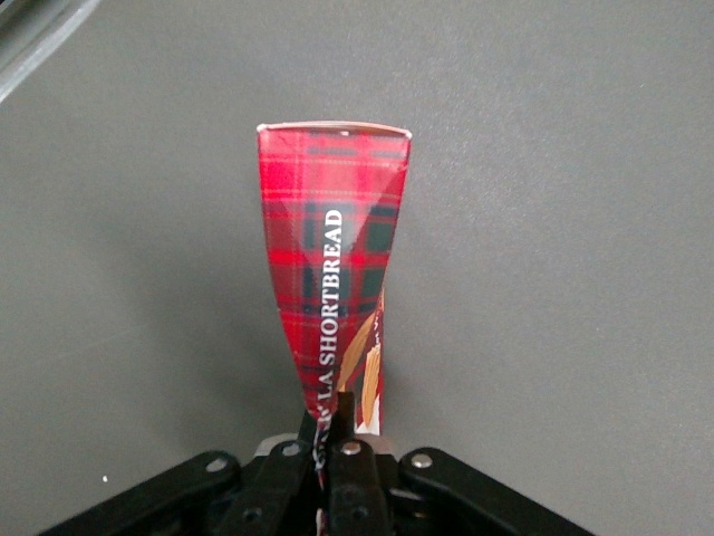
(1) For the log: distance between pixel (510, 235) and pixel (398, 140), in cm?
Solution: 13.8 centimetres
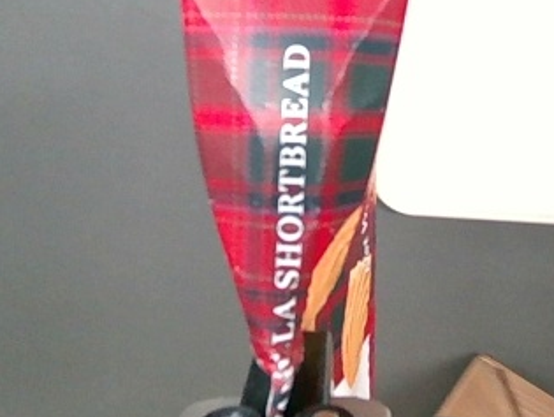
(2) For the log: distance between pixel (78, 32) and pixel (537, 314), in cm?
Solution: 45.7 centimetres
